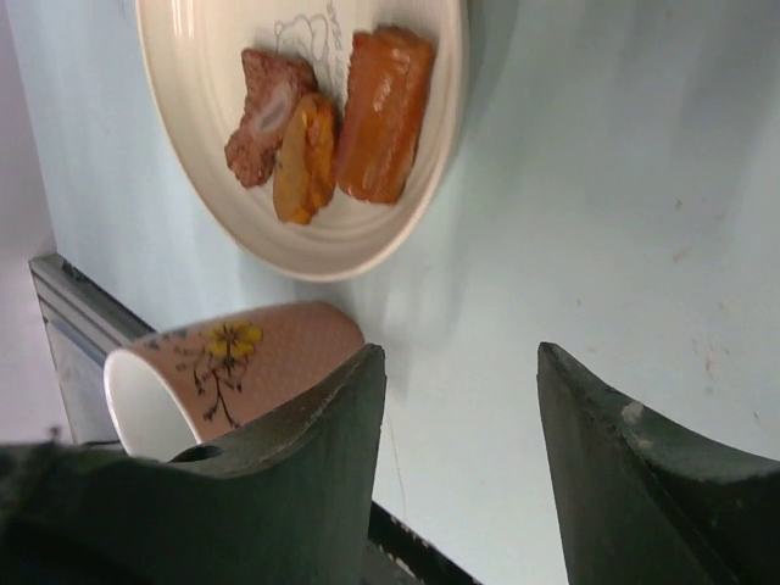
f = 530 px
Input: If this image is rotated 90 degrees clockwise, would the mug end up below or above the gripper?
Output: above
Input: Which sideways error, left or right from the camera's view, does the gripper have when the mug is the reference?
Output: right
